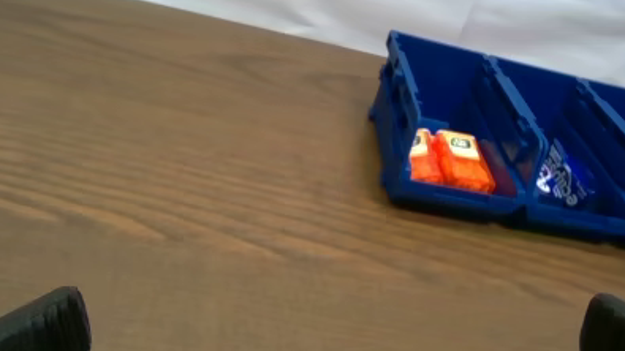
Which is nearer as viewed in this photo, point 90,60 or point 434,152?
point 434,152

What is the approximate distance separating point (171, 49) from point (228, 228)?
248mm

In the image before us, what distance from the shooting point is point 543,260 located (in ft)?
1.271

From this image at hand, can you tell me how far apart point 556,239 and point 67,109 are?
15.69 inches

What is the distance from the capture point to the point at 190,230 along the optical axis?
0.331m

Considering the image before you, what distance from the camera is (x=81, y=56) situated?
0.461 metres

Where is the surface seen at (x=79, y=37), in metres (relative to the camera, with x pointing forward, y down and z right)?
(0.486, -0.133, -0.222)

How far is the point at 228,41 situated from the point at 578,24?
0.408 metres

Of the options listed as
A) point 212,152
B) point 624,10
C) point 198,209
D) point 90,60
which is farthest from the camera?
point 624,10

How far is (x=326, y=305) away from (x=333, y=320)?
0.033ft

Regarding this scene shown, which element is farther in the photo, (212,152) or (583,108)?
(583,108)

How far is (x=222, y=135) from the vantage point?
0.417 metres

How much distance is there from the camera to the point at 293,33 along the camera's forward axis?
60.2 cm

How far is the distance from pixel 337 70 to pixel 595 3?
1.017 ft

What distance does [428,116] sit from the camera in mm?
503

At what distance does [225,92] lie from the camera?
0.469 meters

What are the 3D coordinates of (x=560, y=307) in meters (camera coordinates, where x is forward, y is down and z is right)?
(0.353, 0.090, 0.170)

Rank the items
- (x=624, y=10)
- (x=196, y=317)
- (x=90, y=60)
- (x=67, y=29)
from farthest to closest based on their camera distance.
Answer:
(x=624, y=10) > (x=67, y=29) > (x=90, y=60) > (x=196, y=317)

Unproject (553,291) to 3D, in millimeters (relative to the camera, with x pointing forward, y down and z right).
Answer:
(363, 81, 170)

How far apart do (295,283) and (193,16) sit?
38.5 cm

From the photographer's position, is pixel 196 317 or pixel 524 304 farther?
pixel 524 304

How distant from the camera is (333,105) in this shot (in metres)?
0.496

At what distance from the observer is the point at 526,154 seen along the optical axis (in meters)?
0.377
